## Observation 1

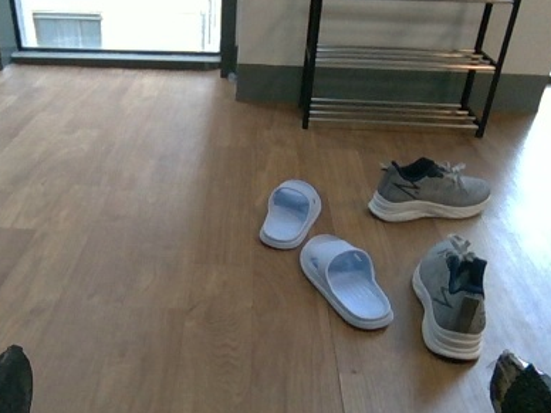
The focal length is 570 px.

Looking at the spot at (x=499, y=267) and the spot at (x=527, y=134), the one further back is the spot at (x=527, y=134).
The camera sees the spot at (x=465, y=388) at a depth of 792 millimeters.
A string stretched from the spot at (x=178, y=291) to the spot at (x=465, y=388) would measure 454 millimeters.
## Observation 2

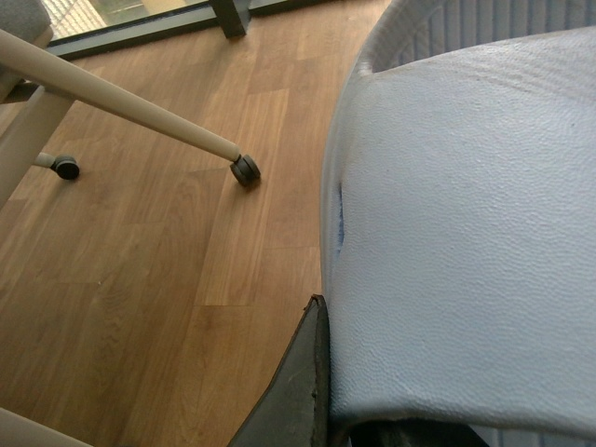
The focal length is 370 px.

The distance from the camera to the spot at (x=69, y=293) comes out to 713 millimeters.
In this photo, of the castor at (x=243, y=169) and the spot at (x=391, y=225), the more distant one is the castor at (x=243, y=169).
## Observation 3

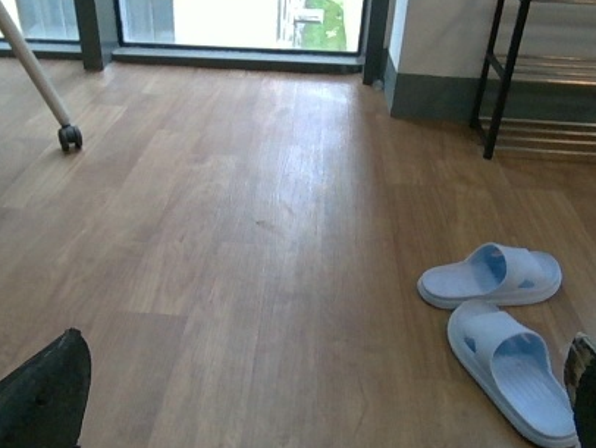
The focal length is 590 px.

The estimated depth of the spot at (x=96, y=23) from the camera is 1772 millimeters.
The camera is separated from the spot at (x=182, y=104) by 1554 millimeters.
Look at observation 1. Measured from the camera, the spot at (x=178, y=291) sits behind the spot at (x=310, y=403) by 183 millimeters.
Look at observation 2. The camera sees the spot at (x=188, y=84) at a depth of 925 millimeters.
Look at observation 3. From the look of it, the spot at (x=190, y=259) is 953 millimeters from the camera.
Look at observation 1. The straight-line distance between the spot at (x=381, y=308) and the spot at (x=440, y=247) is 150 millimeters.
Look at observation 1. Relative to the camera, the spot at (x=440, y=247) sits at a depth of 936 millimeters.
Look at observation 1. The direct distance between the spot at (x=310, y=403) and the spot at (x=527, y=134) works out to 1147 millimeters.
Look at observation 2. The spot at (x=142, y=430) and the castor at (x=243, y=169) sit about 451 millimeters from each other.
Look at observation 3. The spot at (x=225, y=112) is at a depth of 1520 millimeters.
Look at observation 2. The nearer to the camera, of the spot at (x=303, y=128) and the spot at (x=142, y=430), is the spot at (x=142, y=430).
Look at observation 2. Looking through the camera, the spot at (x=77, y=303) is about 694 millimeters away.
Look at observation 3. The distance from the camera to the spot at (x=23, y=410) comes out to 78 millimeters.
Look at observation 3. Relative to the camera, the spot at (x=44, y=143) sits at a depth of 1319 millimeters.
